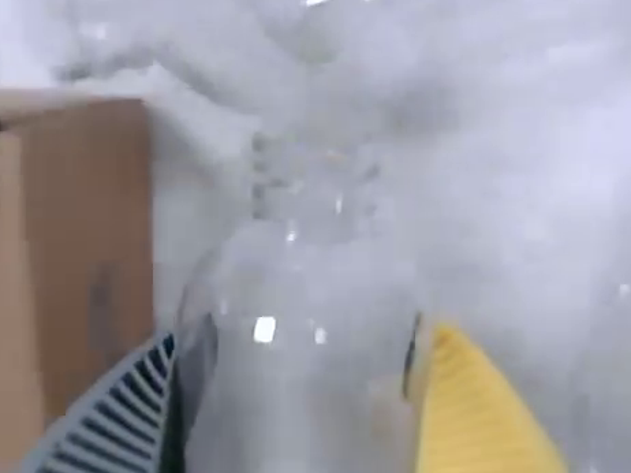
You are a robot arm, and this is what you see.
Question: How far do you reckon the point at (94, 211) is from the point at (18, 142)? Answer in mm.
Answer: About 29 mm.

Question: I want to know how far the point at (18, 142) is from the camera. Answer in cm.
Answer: It's roughly 10.6 cm from the lens.

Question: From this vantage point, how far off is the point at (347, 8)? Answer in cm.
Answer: I'd estimate 13.9 cm.

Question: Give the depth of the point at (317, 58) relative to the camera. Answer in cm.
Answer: The camera is 14.3 cm from the point at (317, 58).

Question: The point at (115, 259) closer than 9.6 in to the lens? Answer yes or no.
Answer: yes

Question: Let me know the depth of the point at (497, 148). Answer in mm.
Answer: 142 mm.

